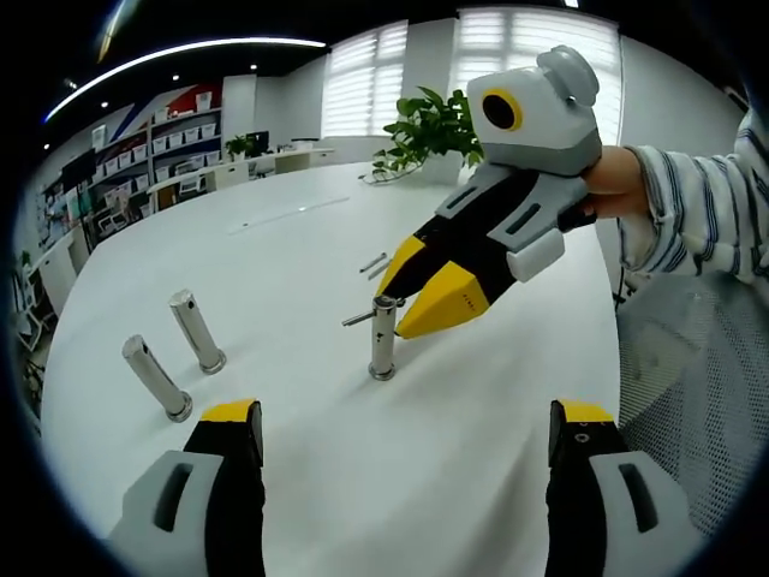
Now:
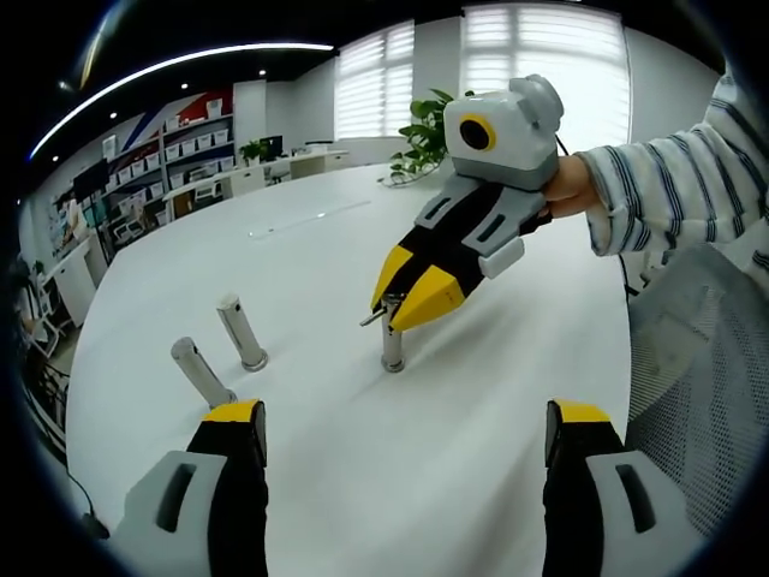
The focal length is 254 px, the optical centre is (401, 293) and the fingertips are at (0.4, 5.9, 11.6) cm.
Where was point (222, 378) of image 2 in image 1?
[177, 380]
